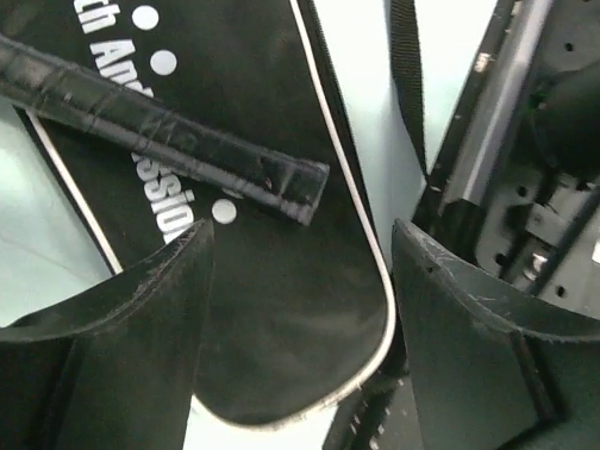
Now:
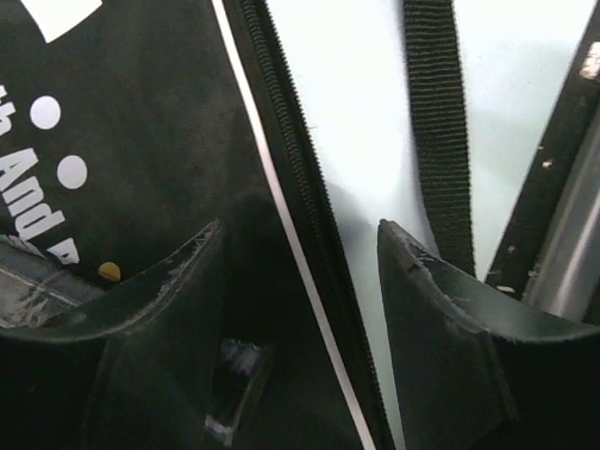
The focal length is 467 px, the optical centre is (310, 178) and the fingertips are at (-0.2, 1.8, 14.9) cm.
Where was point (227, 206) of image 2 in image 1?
[286, 101]
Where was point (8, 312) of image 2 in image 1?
[144, 128]
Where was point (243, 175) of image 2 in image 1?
[299, 84]
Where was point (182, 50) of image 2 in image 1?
out of view
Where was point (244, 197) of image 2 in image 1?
[299, 97]
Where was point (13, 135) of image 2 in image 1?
[116, 28]
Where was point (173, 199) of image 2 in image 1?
[244, 91]
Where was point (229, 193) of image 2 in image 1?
[287, 93]
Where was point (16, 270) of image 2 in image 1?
[145, 105]
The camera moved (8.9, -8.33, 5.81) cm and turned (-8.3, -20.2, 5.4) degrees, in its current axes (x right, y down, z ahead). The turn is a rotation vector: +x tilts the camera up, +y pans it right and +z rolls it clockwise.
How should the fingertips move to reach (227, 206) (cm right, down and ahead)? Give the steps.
In image 1: (286, 101)
Lens distortion: small
With the camera's turn undone = (286, 101) rotated by (8.3, 20.2, -5.4) degrees = (446, 18)
Shift in x = 446 - 227 = 219 px
Pixels from centre = 446 - 310 = 136 px
Depth = (focal length * move right - pixels from centre * move ahead) / shift = (467 * 8.9 - 136 * 5.81) / 219 = (4156.3 - 790.16) / 219 = 3366.14 / 219 = 15.4 cm
Right of the camera = (x - centre x) * depth / focal length = (227 - 310) * 15.4 / 467 = -2.7 cm
Down from the camera = (y - centre y) * depth / focal length = (206 - 178) * 15.4 / 467 = 0.9 cm
From the fingertips = (right, down, depth) - fingertips = (-2.7, 0.9, 15.4) - (-0.2, 1.8, 14.9) = (-2.5, -0.9, 0.5) cm
Between the fingers? maybe
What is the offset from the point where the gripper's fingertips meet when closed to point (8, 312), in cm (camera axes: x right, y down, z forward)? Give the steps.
In image 1: (144, 128)
Lens distortion: small
With the camera's turn undone = (144, 128) rotated by (8.3, 20.2, -5.4) degrees = (306, 70)
Shift in x = 306 - 8 = 298 px
Pixels from centre = 306 - 310 = -4 px
Depth = (focal length * move right - pixels from centre * move ahead) / shift = (467 * 8.9 - (-4) * 5.81) / 298 = (4156.3 - (-23.24)) / 298 = 4179.54 / 298 = 14.0 cm
Right of the camera ≈ -9.2 cm
Down from the camera ≈ 4.1 cm
From the fingertips = (right, down, depth) - fingertips = (-9.2, 4.1, 14.0) - (-0.2, 1.8, 14.9) = (-9.0, 2.3, -0.9) cm
Between the fingers? no
